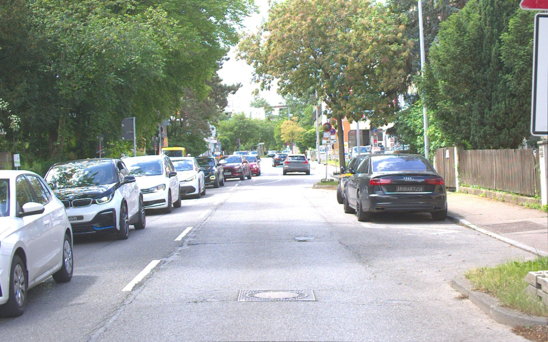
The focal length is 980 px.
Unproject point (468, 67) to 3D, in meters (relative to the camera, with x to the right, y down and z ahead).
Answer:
(5.81, -2.95, 28.92)

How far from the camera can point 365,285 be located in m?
11.1

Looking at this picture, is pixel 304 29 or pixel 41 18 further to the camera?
pixel 41 18

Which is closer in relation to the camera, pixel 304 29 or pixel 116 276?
pixel 116 276

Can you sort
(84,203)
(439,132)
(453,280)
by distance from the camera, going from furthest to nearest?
(439,132) → (84,203) → (453,280)

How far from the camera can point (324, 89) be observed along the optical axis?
40630 mm

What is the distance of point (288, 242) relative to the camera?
54.5 feet

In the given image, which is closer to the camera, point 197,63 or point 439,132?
point 439,132

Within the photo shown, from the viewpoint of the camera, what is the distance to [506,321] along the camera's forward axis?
8256mm

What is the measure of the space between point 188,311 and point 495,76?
2094cm

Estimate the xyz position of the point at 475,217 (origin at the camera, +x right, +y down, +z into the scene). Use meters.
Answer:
(4.32, 1.06, 20.82)

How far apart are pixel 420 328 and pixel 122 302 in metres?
3.39

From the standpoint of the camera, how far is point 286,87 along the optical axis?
41.4 meters

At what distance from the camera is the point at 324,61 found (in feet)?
127

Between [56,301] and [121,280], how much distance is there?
1506mm

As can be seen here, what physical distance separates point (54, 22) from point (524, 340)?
119 feet

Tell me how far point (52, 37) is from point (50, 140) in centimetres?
1212

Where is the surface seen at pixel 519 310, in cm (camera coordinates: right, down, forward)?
(211, 121, 835)

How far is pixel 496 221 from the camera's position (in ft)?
64.9

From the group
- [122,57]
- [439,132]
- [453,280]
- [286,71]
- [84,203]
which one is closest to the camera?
[453,280]

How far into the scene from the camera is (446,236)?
17.6 meters

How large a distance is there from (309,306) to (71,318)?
233cm

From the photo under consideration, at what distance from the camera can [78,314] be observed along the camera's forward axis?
31.7ft
